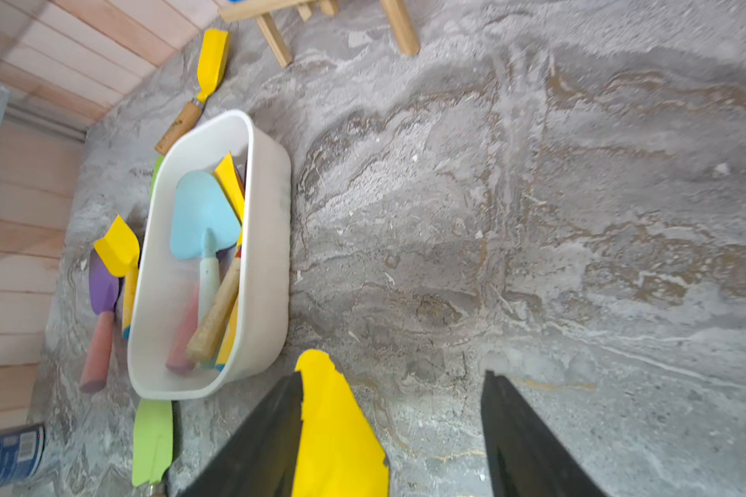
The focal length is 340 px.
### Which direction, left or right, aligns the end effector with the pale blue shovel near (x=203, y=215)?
left

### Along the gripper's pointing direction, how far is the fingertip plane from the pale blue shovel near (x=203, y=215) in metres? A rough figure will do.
0.27

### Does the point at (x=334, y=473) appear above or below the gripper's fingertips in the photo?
below

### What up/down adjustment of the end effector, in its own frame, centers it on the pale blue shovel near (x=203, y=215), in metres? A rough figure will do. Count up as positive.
-0.10

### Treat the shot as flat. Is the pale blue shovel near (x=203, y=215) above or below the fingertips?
above

